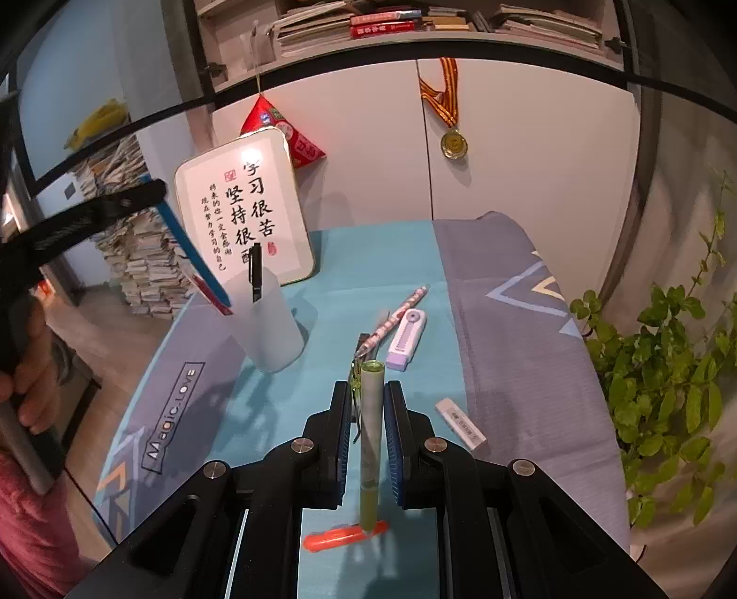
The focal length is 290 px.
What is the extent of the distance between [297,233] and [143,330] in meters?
1.479

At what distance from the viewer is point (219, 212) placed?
1.254ft

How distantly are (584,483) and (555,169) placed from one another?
62.2 cm

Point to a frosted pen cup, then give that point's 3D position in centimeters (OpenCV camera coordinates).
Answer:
(270, 327), at (-9.6, 2.7, 27.3)

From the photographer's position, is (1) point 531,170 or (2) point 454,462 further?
(1) point 531,170

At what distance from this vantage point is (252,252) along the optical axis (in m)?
0.279

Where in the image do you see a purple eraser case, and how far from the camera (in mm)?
(406, 336), 297 mm

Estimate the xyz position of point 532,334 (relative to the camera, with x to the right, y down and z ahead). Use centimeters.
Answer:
(18.4, 3.7, 28.5)

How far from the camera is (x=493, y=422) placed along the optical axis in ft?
0.733

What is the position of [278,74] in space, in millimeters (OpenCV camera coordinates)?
(-204, -522, 493)

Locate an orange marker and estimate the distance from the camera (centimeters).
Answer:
(345, 536), 16.2 centimeters

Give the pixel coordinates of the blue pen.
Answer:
(195,257)

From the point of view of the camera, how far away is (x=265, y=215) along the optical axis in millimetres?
392

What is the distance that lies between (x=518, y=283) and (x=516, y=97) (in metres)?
0.417

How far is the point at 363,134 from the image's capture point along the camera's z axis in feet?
1.839

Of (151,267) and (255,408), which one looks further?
(151,267)

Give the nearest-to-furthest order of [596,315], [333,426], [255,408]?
[333,426]
[255,408]
[596,315]

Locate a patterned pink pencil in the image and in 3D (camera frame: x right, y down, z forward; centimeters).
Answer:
(397, 313), at (3.3, 1.5, 32.4)

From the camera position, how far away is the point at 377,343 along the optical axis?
0.989 feet

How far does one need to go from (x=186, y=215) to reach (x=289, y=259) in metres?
0.187

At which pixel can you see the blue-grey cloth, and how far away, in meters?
(378, 257), 0.439 meters

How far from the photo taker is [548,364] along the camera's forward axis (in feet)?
0.830

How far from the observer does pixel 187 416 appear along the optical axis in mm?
268
